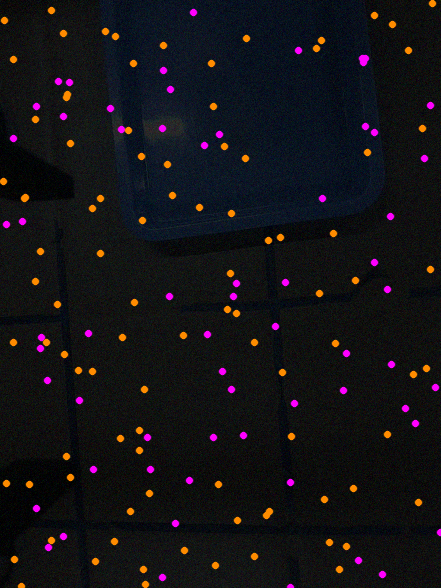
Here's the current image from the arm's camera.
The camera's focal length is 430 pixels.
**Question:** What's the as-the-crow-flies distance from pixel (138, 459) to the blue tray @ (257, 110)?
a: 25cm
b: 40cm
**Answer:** b

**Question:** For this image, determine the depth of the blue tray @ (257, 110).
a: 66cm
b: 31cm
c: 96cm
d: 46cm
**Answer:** d

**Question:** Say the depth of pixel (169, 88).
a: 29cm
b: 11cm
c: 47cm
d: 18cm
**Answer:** c

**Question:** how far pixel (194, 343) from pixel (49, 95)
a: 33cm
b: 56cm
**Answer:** a

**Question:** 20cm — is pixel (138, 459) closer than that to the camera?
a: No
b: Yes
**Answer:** a

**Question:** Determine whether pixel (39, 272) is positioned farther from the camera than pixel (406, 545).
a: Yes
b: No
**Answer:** a

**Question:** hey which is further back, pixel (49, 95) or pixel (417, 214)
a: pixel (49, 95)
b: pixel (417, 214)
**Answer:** a

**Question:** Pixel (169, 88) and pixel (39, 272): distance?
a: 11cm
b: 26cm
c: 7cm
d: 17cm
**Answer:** b

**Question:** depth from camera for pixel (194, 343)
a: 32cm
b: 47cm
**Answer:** b

